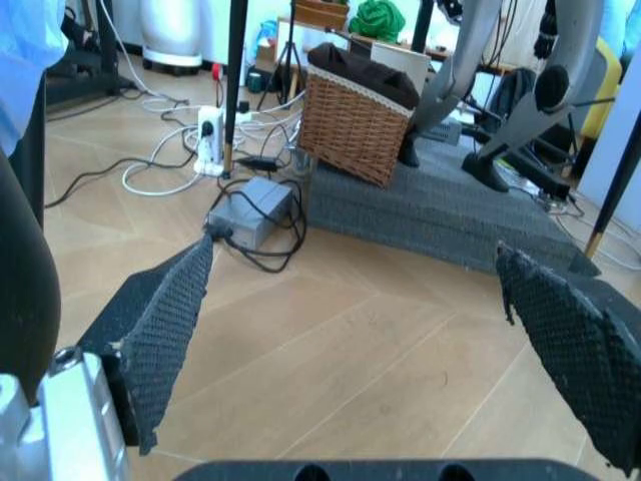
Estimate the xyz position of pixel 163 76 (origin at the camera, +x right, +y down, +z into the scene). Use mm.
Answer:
(-1023, -825, 2103)

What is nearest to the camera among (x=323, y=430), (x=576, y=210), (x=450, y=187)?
(x=323, y=430)

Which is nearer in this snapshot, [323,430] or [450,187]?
[323,430]

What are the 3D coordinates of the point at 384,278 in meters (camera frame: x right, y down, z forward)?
(0.166, 0.065, 0.821)

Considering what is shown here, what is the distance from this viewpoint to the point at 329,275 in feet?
2.592

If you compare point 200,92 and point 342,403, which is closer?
point 342,403

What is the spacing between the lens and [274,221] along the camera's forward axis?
0.859 metres

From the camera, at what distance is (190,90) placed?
76.01 inches

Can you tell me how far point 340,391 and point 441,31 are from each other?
7.549ft

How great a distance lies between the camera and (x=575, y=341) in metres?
0.084

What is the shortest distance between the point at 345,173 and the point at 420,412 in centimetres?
56.5

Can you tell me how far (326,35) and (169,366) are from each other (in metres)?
2.242

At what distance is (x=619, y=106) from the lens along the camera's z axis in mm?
1579

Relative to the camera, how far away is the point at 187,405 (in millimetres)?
487

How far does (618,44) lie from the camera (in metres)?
1.897

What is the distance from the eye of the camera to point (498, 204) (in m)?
1.014

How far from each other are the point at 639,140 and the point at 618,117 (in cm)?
95.1

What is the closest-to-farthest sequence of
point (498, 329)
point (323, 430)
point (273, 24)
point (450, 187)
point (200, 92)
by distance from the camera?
point (323, 430) < point (498, 329) < point (450, 187) < point (200, 92) < point (273, 24)

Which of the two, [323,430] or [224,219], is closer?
[323,430]

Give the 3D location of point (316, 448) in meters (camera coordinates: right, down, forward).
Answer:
(-0.003, 0.226, 0.473)

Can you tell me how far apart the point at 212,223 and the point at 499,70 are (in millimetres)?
2108

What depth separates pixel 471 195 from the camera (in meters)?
1.036

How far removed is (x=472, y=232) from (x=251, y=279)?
2.012 ft
